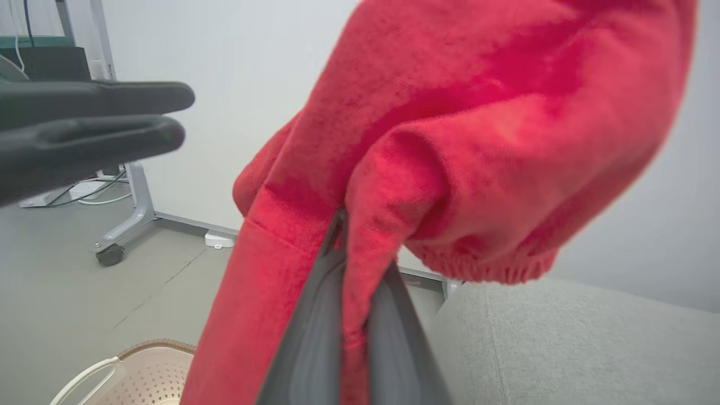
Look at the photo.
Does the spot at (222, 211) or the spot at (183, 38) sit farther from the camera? spot at (222, 211)
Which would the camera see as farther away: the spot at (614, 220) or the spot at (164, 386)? spot at (614, 220)
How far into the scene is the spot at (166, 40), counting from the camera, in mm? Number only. 617
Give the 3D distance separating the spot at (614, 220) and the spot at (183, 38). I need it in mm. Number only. 1063
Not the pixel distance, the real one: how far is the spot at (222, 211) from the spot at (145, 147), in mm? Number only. 768
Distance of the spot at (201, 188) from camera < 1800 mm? Yes.
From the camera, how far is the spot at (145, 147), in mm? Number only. 113
